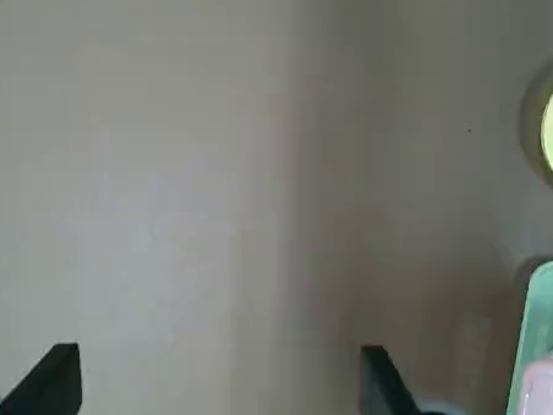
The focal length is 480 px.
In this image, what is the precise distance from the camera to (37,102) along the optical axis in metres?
0.562

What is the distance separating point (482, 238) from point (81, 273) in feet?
1.691

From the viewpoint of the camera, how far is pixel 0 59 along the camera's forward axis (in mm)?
552

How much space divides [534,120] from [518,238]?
15.0 cm

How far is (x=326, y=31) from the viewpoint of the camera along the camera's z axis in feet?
1.887

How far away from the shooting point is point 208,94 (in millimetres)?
575

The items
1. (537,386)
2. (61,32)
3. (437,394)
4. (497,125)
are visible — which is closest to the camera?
(537,386)

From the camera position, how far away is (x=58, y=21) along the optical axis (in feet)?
1.807

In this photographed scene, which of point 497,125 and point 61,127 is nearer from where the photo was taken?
point 61,127

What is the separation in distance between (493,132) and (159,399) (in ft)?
1.805

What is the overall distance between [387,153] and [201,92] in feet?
0.795

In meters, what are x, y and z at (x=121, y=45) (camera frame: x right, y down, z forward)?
(-0.188, -0.196, 0.560)

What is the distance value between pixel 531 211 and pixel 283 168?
323 millimetres

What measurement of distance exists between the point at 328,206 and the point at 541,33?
335 mm

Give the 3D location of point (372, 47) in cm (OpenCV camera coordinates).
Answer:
(11.6, -19.6, 58.2)

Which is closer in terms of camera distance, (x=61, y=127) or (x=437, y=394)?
(x=61, y=127)

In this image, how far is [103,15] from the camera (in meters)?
0.554

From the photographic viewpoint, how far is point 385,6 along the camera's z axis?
1.891ft

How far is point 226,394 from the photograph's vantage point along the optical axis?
2.062 ft

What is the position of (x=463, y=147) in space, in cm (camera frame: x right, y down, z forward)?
(23.2, -7.5, 60.6)

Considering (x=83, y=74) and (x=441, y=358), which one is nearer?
(x=83, y=74)

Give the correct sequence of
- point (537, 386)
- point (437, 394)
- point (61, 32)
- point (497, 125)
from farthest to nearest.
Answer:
point (437, 394)
point (497, 125)
point (61, 32)
point (537, 386)

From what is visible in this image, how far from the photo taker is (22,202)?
1.890 ft
